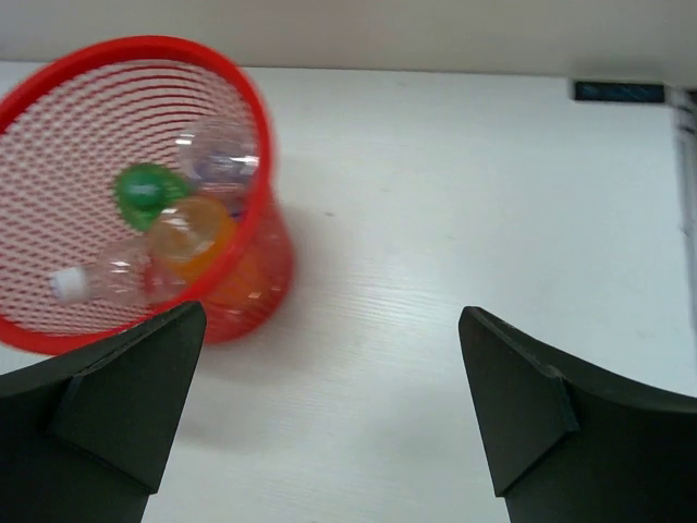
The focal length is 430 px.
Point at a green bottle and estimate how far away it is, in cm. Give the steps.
Pixel: (142, 191)
Endpoints: (120, 212), (170, 170)
Size in pixels = sqrt((170 - 120)^2 + (212 - 170)^2) = 65 px
Actual size ≈ 6.1 cm
Depth = focal length * actual size / size in pixels = 430 * 6.1 / 65 = 40.4 cm
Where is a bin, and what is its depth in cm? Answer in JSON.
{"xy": [267, 262], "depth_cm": 42.2}
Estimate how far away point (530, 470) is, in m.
0.091
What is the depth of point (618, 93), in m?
0.522
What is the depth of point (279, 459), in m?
0.431
